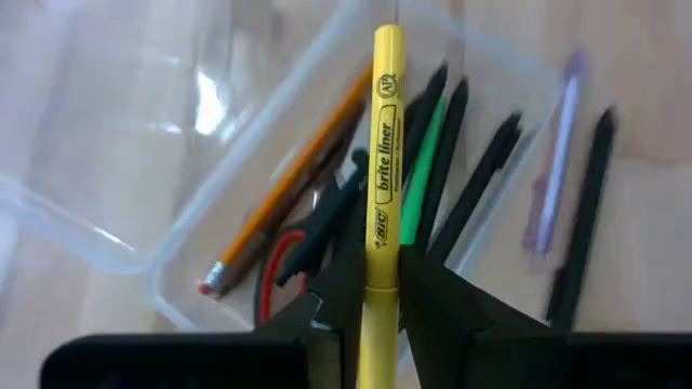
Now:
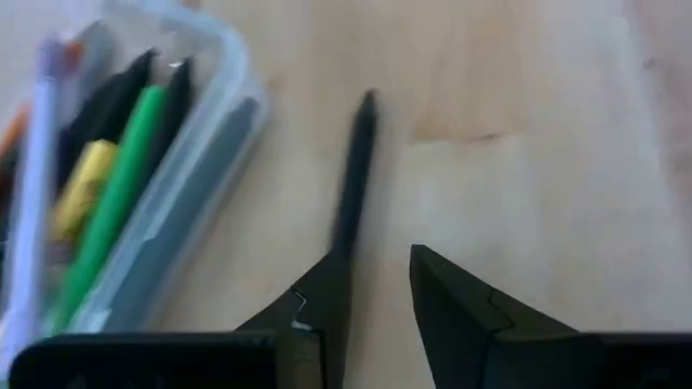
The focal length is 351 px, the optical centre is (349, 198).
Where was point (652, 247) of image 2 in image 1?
out of view
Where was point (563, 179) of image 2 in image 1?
out of view
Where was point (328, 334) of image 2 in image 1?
on the gripper
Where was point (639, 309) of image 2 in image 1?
out of view
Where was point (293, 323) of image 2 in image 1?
on the gripper
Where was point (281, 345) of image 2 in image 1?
on the gripper
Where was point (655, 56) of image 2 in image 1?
out of view
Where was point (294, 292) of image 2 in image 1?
on the gripper
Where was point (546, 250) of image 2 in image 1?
out of view
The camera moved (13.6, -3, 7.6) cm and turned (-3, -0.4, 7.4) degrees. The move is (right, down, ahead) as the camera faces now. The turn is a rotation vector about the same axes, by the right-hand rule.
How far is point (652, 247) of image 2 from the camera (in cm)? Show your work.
In image 1: out of view, so can't triangulate
Estimated depth ≈ 12.1 cm
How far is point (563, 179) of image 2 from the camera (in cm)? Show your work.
In image 1: out of view, so can't triangulate
Estimated depth ≈ 12.9 cm
